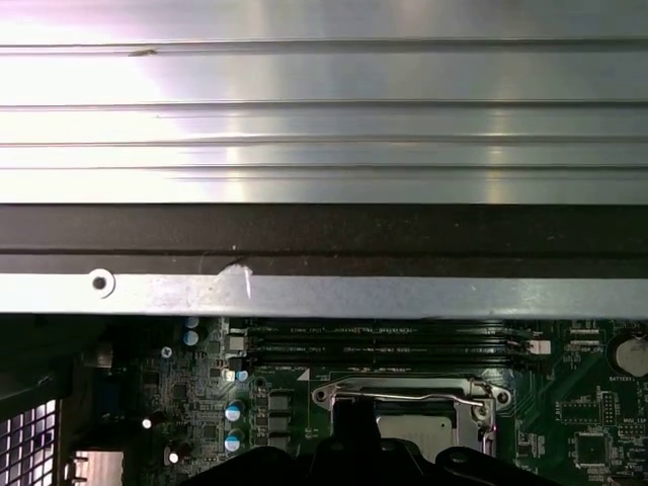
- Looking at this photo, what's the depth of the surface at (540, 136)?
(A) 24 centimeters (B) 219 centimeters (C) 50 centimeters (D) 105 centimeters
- A
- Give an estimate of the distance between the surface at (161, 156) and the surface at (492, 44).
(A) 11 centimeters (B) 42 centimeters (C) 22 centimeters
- C
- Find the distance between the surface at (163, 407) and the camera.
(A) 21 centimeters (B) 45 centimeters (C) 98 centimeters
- A
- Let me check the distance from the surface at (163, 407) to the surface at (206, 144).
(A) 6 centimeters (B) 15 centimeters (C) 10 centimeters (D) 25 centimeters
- B
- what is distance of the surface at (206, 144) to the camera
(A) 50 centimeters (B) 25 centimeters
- B
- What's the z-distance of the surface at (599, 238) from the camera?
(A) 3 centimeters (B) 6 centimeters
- B
